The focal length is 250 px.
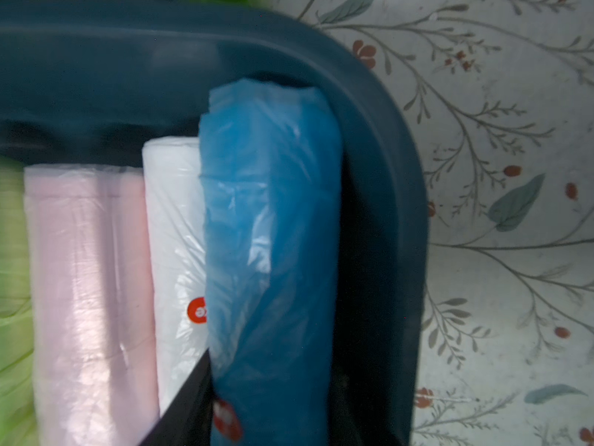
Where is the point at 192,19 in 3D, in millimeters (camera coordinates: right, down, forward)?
(-25, -45, 57)

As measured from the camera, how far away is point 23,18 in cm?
5.4

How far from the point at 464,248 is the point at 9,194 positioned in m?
0.217

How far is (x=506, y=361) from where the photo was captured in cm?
15.3

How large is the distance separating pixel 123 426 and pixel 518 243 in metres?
0.206

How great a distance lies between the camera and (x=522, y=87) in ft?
0.440

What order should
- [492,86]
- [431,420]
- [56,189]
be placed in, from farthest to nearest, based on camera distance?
[431,420], [492,86], [56,189]

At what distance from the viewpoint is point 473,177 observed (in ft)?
0.455

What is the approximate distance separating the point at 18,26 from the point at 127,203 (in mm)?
55

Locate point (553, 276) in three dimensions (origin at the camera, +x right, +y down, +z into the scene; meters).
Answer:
(0.135, 0.026, 0.148)

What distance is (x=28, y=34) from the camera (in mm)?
55

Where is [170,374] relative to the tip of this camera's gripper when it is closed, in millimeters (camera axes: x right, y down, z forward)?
(-43, 9, 3)

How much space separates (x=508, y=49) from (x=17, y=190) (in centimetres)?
23.4

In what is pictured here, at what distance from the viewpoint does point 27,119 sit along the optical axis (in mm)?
103

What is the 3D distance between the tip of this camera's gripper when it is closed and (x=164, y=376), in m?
0.047

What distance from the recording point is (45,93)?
0.082m

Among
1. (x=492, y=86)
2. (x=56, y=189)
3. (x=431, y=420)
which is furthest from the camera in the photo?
(x=431, y=420)

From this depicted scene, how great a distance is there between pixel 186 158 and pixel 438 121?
124mm

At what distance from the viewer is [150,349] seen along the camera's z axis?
10.0 cm

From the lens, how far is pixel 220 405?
6.9 cm

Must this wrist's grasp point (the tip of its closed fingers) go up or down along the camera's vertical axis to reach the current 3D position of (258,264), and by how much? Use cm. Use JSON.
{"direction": "up", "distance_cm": 4.0}

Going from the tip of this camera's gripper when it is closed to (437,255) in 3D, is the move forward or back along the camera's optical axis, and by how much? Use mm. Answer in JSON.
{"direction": "forward", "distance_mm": 48}

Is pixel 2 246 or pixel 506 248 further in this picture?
pixel 506 248

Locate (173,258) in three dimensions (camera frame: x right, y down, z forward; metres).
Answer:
(-0.048, 0.013, 0.093)

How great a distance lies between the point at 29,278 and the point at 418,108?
0.197 meters

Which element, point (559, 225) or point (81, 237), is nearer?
point (81, 237)

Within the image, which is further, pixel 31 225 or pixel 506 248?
pixel 506 248
